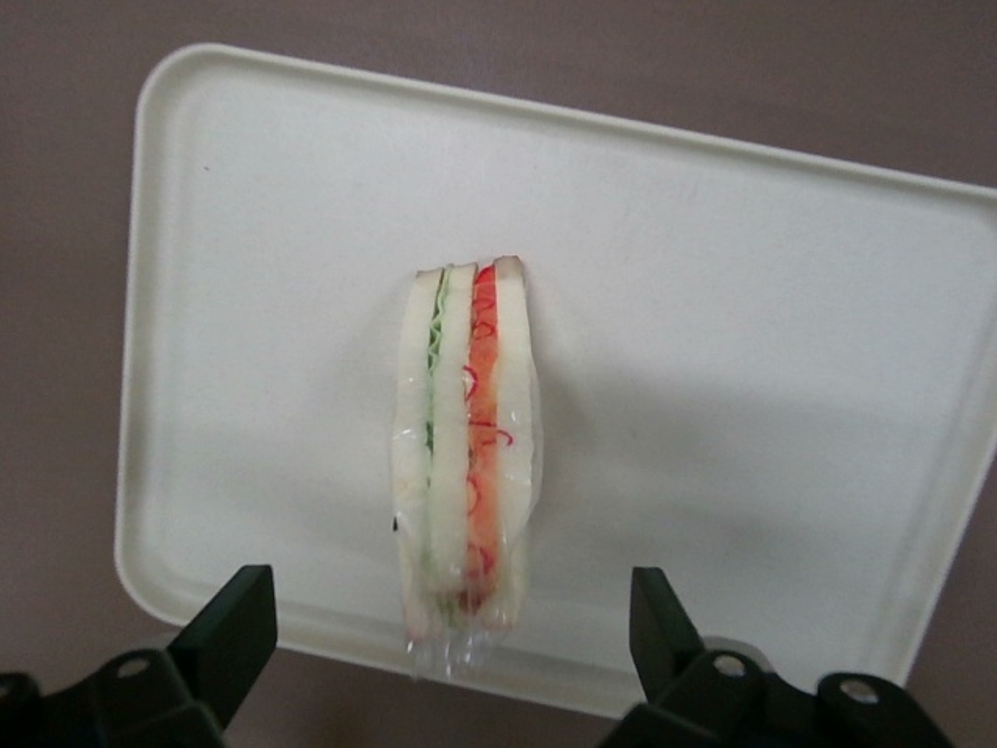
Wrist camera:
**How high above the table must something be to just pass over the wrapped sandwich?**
approximately 9.8 cm

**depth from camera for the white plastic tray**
approximately 26.0 cm

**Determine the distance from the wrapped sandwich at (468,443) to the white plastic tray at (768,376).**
approximately 14.0 cm

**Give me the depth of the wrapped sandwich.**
approximately 20.5 cm

